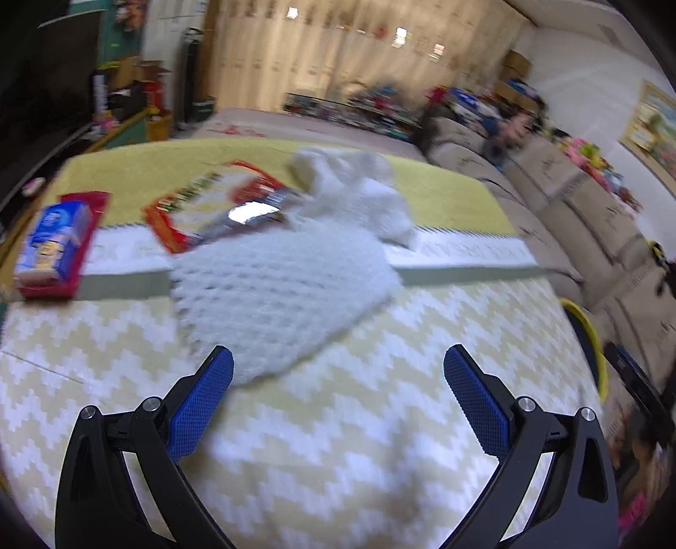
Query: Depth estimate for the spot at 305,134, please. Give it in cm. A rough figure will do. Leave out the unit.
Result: 163
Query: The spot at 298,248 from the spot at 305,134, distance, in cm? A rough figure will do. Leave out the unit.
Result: 179
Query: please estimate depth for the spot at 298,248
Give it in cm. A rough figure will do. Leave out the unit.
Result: 15
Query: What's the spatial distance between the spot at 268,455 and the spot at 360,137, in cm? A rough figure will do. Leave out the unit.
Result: 211
